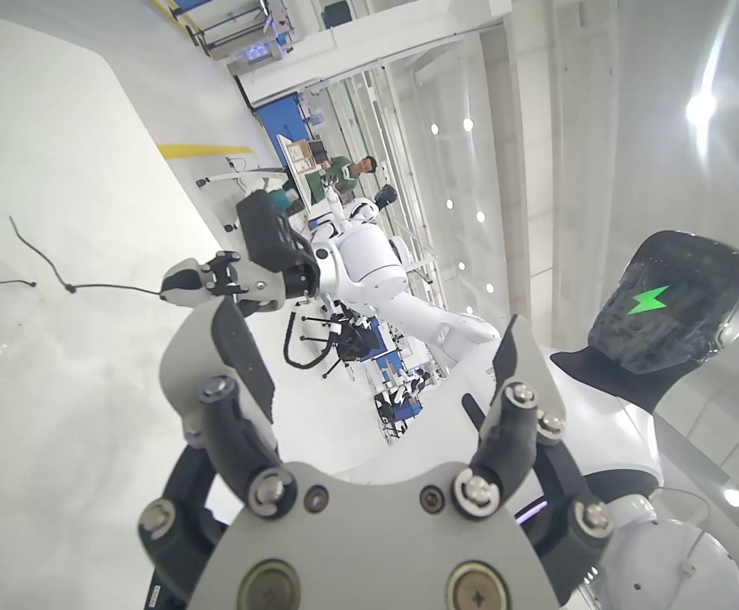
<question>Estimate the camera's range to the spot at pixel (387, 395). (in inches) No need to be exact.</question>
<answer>about 208 in</answer>
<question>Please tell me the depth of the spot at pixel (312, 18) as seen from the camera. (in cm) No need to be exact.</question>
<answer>about 428 cm</answer>
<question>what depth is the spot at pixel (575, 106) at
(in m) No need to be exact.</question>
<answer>about 3.06 m</answer>
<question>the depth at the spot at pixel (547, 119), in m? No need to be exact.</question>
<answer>about 3.45 m</answer>
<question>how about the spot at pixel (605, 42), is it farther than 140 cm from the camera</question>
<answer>yes</answer>
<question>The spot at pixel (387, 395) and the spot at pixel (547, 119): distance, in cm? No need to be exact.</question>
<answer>about 496 cm</answer>
